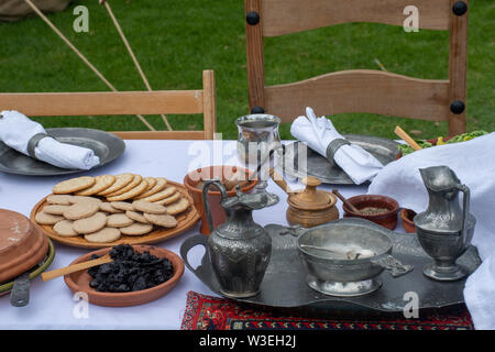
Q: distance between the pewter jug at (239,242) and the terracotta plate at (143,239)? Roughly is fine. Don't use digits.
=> Twenty-six centimetres
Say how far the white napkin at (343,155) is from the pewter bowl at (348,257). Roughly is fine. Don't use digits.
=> Forty-eight centimetres
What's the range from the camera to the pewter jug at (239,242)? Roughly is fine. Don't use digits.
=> One hundred fifty-four centimetres
